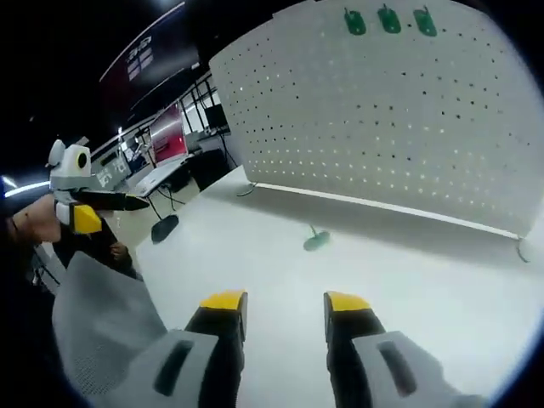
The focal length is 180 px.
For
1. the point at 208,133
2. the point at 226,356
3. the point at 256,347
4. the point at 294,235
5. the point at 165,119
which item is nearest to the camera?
the point at 226,356

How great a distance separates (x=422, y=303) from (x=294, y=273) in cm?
17.8

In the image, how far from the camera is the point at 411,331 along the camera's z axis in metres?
0.121

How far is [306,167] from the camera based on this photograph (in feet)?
1.147

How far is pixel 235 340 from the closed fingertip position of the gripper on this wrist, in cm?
7.9

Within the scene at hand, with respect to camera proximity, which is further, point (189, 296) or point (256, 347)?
point (189, 296)

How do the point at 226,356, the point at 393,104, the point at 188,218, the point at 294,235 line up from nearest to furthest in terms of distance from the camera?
the point at 226,356, the point at 393,104, the point at 294,235, the point at 188,218

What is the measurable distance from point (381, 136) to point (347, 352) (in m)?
0.267

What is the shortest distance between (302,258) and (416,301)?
0.565 ft

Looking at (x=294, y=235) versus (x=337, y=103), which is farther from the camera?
(x=294, y=235)

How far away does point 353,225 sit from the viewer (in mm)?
280

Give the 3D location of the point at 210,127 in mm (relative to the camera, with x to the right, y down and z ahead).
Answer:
(-1181, -1339, 2562)

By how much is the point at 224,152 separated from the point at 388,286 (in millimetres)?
2663

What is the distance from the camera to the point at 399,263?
0.644 feet

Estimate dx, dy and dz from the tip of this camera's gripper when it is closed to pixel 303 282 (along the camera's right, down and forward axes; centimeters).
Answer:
(1.5, 4.1, 9.4)

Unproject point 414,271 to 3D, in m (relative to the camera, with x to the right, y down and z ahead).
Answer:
(0.172, 0.082, 0.179)

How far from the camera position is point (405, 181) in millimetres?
236

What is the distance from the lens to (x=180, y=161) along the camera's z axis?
1.965 ft

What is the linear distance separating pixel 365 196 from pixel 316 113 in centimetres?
16.9

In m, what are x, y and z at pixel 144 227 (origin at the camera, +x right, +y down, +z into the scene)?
(-2.354, 0.317, 2.411)

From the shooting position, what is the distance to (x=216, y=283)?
24.9cm

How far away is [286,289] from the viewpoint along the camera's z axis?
0.219 metres

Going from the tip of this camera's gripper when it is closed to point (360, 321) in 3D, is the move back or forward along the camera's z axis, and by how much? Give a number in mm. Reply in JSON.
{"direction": "back", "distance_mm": 62}

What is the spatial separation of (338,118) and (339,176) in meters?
0.107

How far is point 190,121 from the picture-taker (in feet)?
16.910

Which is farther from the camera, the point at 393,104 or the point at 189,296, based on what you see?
the point at 189,296

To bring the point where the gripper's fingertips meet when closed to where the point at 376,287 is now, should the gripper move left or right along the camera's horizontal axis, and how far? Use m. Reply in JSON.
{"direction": "right", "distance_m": 0.103}
